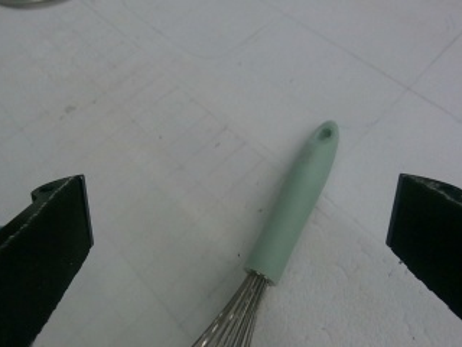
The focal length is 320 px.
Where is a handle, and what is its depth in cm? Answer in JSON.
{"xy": [305, 180], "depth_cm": 20.0}
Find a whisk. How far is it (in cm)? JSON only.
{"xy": [228, 331], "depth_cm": 18.1}
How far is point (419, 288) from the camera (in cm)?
18.7
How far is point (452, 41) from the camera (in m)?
0.274
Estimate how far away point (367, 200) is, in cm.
21.3
